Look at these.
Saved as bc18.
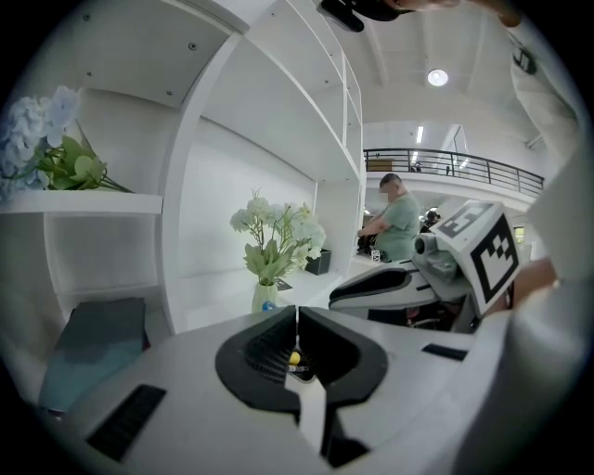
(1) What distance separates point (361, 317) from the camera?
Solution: About 117 millimetres
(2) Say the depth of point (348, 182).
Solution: About 669 millimetres
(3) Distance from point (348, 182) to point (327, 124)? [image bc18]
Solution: About 419 millimetres
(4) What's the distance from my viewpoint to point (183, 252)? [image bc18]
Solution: About 293 millimetres
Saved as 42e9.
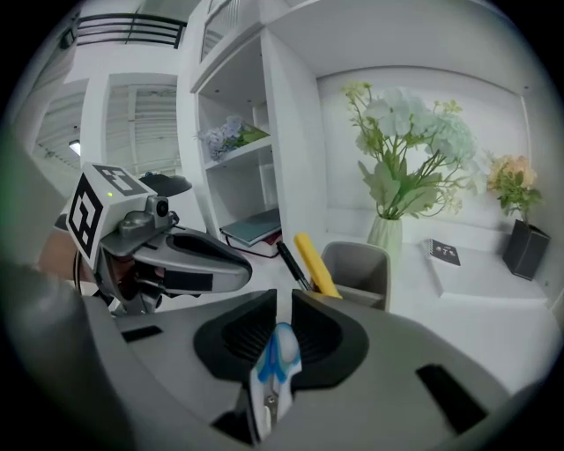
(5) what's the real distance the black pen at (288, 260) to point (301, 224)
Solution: About 142 millimetres
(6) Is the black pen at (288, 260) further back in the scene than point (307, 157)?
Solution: No
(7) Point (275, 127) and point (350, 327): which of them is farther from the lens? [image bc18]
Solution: Point (275, 127)
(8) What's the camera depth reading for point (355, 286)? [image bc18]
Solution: About 156 millimetres
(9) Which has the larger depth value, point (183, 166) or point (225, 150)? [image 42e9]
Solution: Point (183, 166)
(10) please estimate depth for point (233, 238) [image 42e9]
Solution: About 308 millimetres
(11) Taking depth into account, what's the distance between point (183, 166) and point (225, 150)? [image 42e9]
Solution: About 1232 millimetres
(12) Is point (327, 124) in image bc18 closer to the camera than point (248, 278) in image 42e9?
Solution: No
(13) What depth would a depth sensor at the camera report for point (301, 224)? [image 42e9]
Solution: About 277 millimetres
